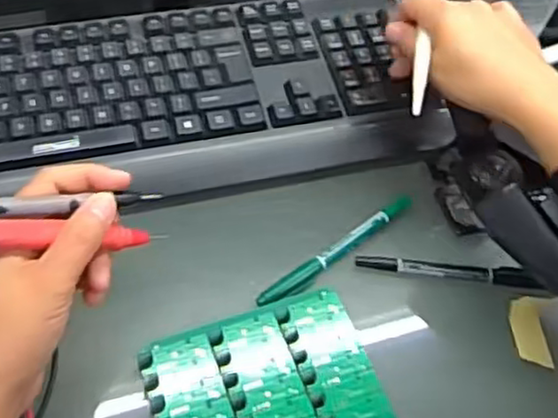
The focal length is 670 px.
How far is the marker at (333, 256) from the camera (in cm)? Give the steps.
Opposite edges: (258, 306), (410, 202)
Physical span parallel to the image plane ≈ 12.6 cm
Span in the image = √((410 − 258)² + (306 − 202)²) = 184 px
Depth = focal length × physical span ÷ span in the image = 670 × 12.6 ÷ 184 = 45.9 cm
